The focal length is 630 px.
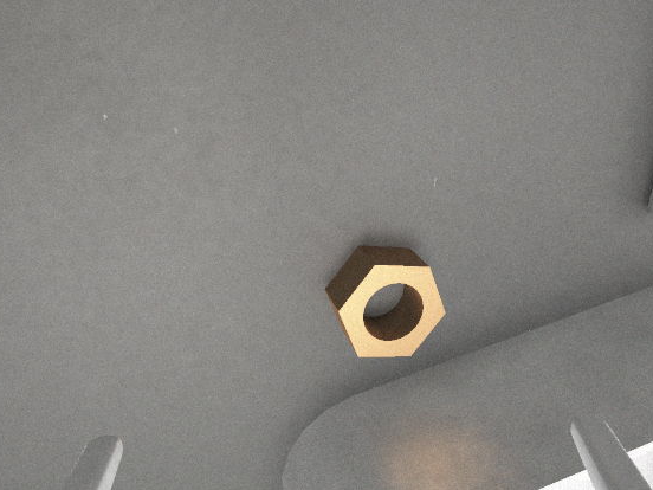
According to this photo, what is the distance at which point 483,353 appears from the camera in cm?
23.6

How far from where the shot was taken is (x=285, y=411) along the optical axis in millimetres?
225

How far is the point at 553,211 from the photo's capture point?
22.5 cm

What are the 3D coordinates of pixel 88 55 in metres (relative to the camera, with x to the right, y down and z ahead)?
(-0.063, -0.050, 0.168)

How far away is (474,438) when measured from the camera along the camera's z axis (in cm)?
19.9

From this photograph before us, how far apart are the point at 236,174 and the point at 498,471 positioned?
117 mm

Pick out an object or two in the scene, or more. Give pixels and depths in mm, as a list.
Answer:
- nut [402,317]: 214 mm

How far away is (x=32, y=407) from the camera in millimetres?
200

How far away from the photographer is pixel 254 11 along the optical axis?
0.573 feet

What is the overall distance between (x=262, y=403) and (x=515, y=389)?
0.285 ft

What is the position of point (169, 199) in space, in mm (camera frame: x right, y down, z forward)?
(-46, -13, 187)

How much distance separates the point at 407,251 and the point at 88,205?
0.327 ft

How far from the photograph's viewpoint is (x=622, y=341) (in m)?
0.224

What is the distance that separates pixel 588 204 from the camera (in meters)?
0.228
